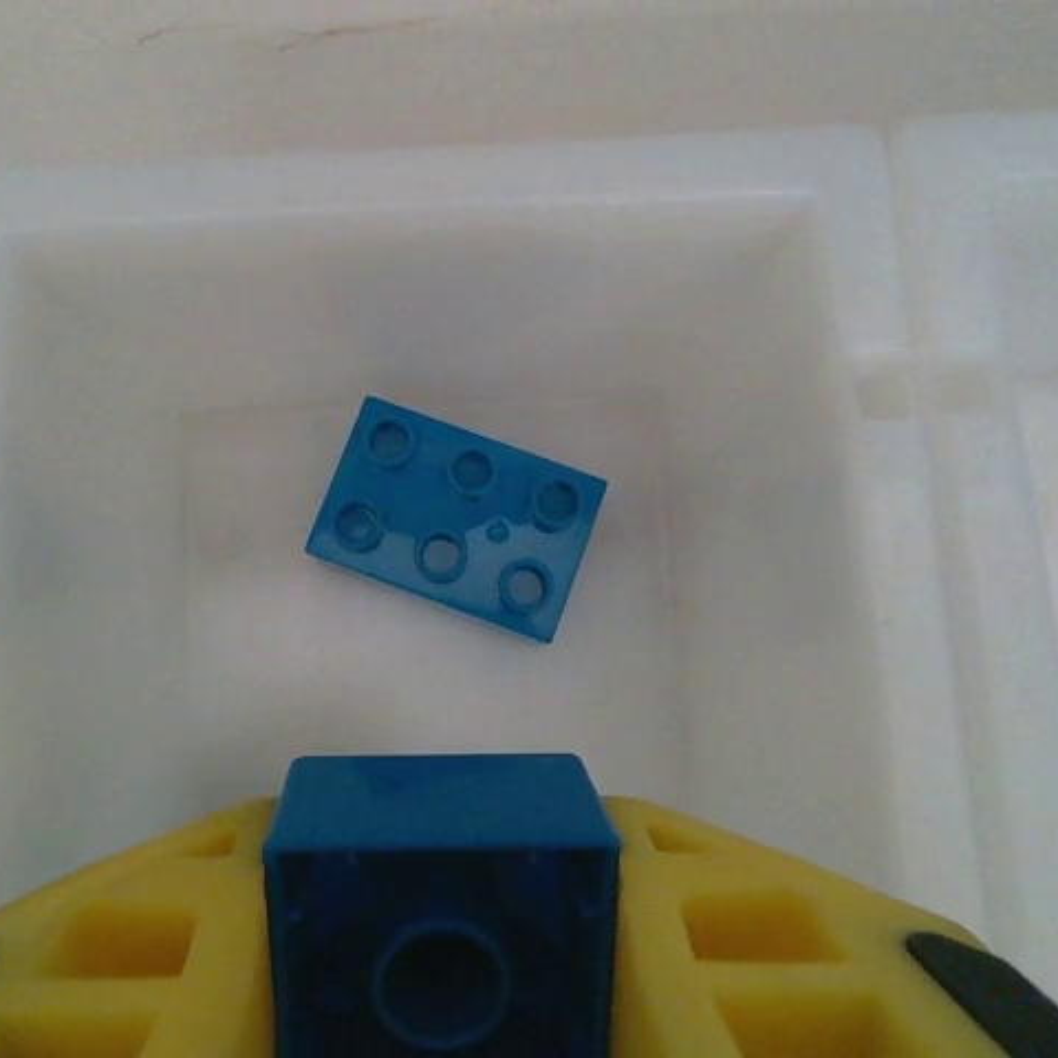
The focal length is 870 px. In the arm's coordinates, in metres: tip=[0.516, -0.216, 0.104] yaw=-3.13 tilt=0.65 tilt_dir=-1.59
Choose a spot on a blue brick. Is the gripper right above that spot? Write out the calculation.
Blue brick: pixel (441, 887)
Going straight down, the gripper lands at: (445, 850)
Offset right in the image ≈ -0.001 m
Offset up in the image ≈ 0.002 m
Image right, in the arm's axes = (cos(yaw), sin(yaw)) = (cos(-3.13), sin(-3.13)) = (-1.000, -0.012)
Image up, in the arm's axes = (-sin(yaw), cos(yaw)) = (0.012, -1.000)
Move = offset right × image right + offset up × image up = -0.001 × (-1.000, -0.012) + 0.002 × (0.012, -1.000) = (0.001, -0.002) m
New position = tip + move = (0.516, -0.216) + (0.001, -0.002) = (0.517, -0.218) m
Length of the move = √(0.001² + (-0.002)²) = 0.002 m
Lined up (within 0.02 m)? 0.002 < 0.02, so yes
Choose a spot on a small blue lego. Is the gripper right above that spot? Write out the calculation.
Small blue lego: pixel (441, 512)
Going straight down, the gripper lands at: (445, 850)
Offset right in the image ≈ 0.002 m
Offset up in the image ≈ 0.049 m
Image right, in the arm's axes = (cos(yaw), sin(yaw)) = (cos(-3.13), sin(-3.13)) = (-1.000, -0.012)
Image up, in the arm's axes = (-sin(yaw), cos(yaw)) = (0.012, -1.000)
Move = offset right × image right + offset up × image up = 0.002 × (-1.000, -0.012) + 0.049 × (0.012, -1.000) = (-0.001, -0.049) m
New position = tip + move = (0.516, -0.216) + (-0.001, -0.049) = (0.515, -0.265) m
Length of the move = √((-0.001)² + (-0.049)²) = 0.049 m
Lined up (within 0.02 m)? 0.049 ≥ 0.02, so no
